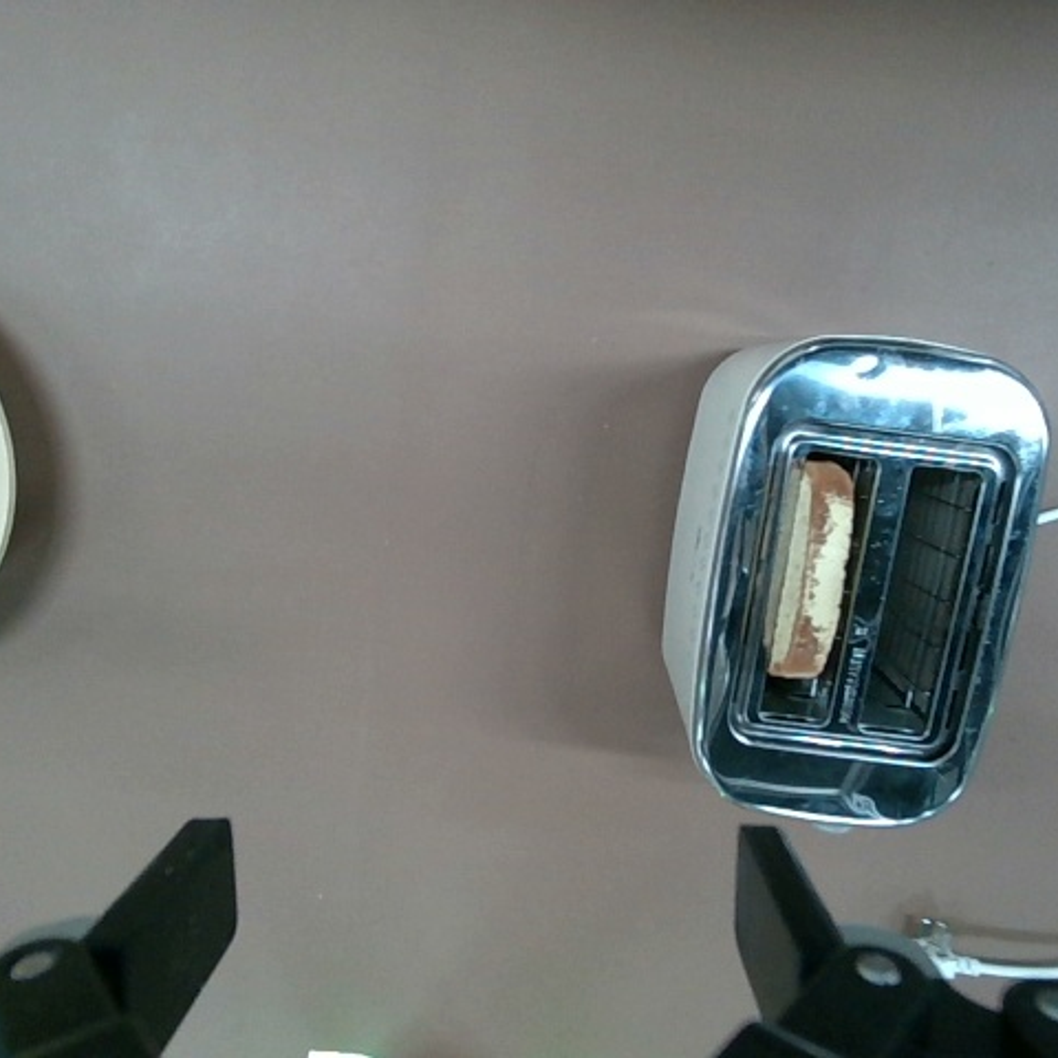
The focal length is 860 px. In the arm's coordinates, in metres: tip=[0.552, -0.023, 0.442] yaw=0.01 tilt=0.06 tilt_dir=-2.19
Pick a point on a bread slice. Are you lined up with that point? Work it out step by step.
Bread slice: at (816, 508)
Going straight down, the gripper lands at: (549, 515)
Offset right in the picture ≈ 0.126 m
Offset up in the picture ≈ 0.033 m
Picture right, in the arm's axes = (cos(yaw), sin(yaw)) = (cos(0.01), sin(0.01)) = (1.000, 0.010)
Picture up, in the arm's axes = (-sin(yaw), cos(yaw)) = (-0.010, 1.000)
Move = offset right × picture right + offset up × picture up = 0.126 × (1.000, 0.010) + 0.033 × (-0.010, 1.000) = (0.126, 0.034) m
Goal = tip + move = (0.552, -0.023) + (0.126, 0.034) = (0.678, 0.011) m
Distance to move = √(0.126² + 0.034²) = 0.131 m
Lined up (within 0.02 m)? 0.131 ≥ 0.02, so no
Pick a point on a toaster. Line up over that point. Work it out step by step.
Toaster: at (933, 430)
Going straight down, the gripper lands at: (549, 515)
Offset right in the picture ≈ 0.189 m
Offset up in the picture ≈ 0.066 m
Picture right, in the arm's axes = (cos(yaw), sin(yaw)) = (cos(0.01), sin(0.01)) = (1.000, 0.010)
Picture up, in the arm's axes = (-sin(yaw), cos(yaw)) = (-0.010, 1.000)
Move = offset right × picture right + offset up × picture up = 0.189 × (1.000, 0.010) + 0.066 × (-0.010, 1.000) = (0.188, 0.068) m
Goal = tip + move = (0.552, -0.023) + (0.188, 0.068) = (0.740, 0.045) m
Distance to move = √(0.188² + 0.068²) = 0.200 m
Already lined up (within 0.02 m)? 0.200 ≥ 0.02, so no
